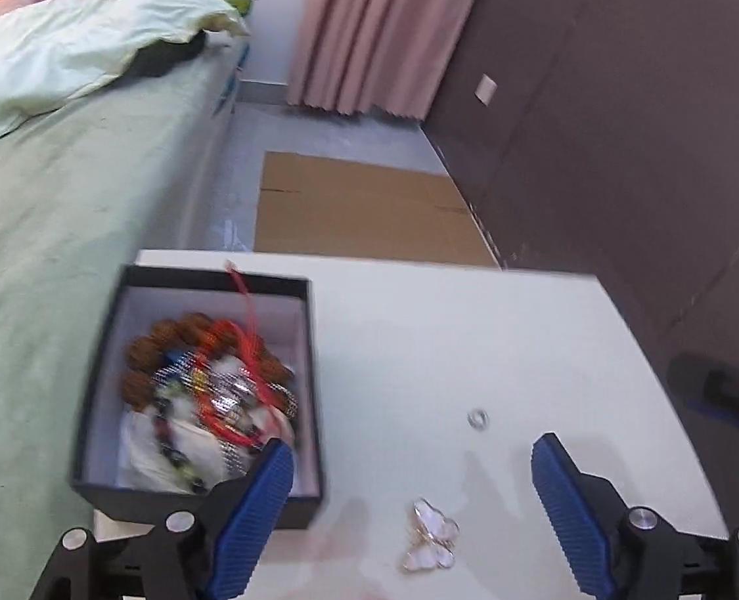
<question>What's the camera depth reading for point (466, 139)? Round it. Spell it out.</question>
<answer>One hundred thirty-five centimetres</answer>
<question>Can you tell me which is farther away, the cream tabletop at (479, 336) or the white butterfly earrings at (430, 534)?</question>
<answer>The cream tabletop</answer>
<question>Say which is nearer to the lens: point (510, 56) or the half-filled black square jewelry box at (197, 388).</question>
<answer>The half-filled black square jewelry box at (197, 388)</answer>
<question>Depth-wise, how much farther is point (485, 394) than point (690, 551)? Round it. Spell it out.</question>
<answer>Twenty-one centimetres</answer>
<question>I'm checking: point (572, 415) further than 17 centimetres from the camera? (yes/no)</question>
<answer>Yes</answer>
<question>Estimate depth: point (435, 325). Round it. Spell it out.</question>
<answer>Thirty centimetres</answer>
